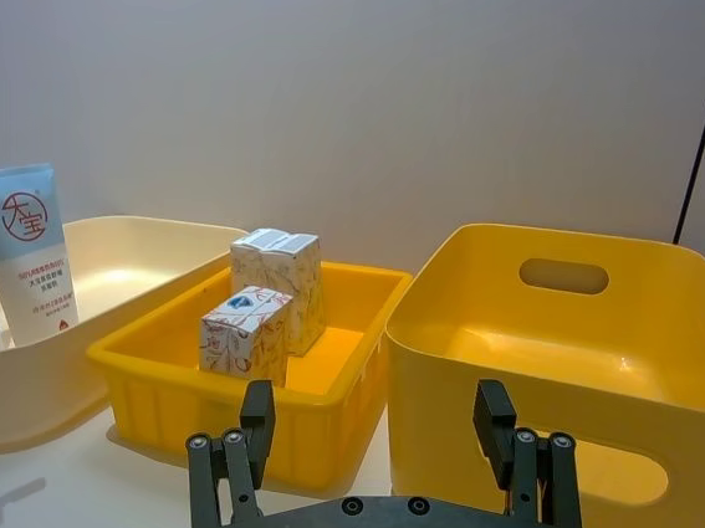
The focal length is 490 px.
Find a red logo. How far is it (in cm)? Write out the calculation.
Position in the image: (24, 210)
Edges: (25, 193), (25, 240)
Size in the image = 240 - 193 = 47 px
True size ≈ 3.7 cm
Depth = focal length * true size / size in the image = 490 * 3.7 / 47 = 38.6 cm
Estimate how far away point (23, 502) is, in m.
0.29
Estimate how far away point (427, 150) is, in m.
0.48
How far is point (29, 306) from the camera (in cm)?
38.4
